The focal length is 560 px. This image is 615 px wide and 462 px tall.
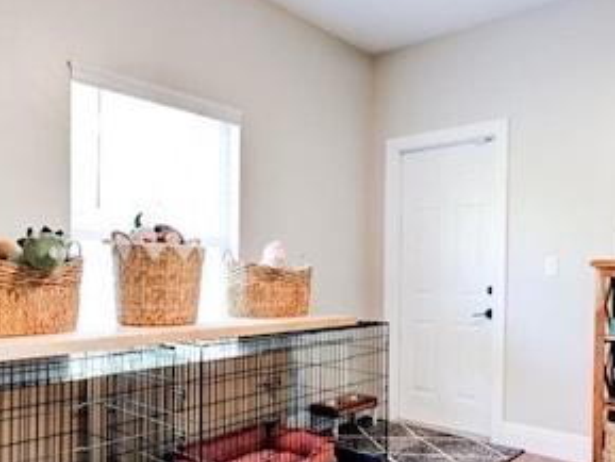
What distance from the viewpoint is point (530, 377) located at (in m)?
3.20

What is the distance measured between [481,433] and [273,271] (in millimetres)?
1858

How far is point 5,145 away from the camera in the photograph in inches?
100

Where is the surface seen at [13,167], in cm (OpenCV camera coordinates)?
(-119, -25, 257)

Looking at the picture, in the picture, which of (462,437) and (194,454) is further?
(462,437)

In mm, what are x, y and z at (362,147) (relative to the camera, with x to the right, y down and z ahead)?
(441, -597, 4186)

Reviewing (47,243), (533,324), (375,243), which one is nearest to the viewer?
(47,243)

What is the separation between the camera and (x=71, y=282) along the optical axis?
2.17 m

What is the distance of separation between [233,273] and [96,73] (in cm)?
109

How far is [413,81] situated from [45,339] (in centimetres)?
295

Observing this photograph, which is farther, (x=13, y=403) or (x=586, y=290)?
(x=586, y=290)

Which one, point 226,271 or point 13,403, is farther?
point 226,271

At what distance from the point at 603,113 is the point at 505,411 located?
73.8 inches

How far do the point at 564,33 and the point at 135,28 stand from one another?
7.70 feet

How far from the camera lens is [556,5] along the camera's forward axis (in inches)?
128

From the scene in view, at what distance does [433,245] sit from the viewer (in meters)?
3.84

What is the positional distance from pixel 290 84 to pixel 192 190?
0.99 meters

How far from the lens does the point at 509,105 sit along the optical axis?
3.44 meters

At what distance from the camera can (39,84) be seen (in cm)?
264

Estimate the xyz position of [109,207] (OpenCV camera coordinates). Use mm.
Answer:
(-922, -95, 2894)

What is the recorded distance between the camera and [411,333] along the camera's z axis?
12.9 ft

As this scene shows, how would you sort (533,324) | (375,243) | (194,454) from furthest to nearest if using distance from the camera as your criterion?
(375,243) > (533,324) > (194,454)

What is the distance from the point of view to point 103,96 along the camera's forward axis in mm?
2885
